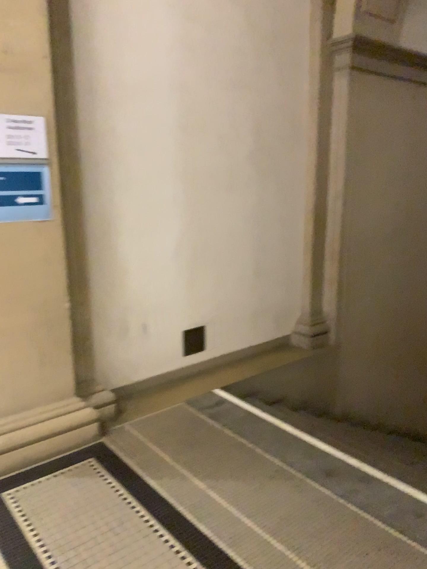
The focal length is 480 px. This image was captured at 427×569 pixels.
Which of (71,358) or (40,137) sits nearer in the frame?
(40,137)

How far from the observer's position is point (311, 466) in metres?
2.52

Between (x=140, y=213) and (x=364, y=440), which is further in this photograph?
(x=364, y=440)

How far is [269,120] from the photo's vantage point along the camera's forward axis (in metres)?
3.80

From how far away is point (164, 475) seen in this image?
246 centimetres

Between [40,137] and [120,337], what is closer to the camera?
[40,137]

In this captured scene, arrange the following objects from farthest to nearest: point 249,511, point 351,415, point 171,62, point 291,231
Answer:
point 351,415, point 291,231, point 171,62, point 249,511

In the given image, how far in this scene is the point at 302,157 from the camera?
4098 mm

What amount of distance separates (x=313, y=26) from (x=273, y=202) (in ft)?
4.65

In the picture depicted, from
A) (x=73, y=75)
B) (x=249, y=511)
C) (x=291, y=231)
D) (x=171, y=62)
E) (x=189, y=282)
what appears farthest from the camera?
(x=291, y=231)

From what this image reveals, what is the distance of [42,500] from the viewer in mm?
2301

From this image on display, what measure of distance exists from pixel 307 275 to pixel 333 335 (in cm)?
61

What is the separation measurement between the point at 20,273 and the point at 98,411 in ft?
3.39

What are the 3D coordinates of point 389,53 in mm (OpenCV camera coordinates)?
(1520, -1997, 4148)

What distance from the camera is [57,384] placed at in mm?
2719

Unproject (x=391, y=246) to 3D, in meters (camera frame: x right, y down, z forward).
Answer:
(1.70, -0.35, 4.57)

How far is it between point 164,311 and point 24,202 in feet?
4.44

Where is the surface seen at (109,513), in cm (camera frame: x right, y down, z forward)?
(-49, 106, 220)

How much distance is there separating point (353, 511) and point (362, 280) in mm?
2709

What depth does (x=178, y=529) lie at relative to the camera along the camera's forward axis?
2088 mm

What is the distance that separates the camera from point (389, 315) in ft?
15.7

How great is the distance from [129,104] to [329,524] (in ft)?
8.53

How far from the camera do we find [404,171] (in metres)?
4.46
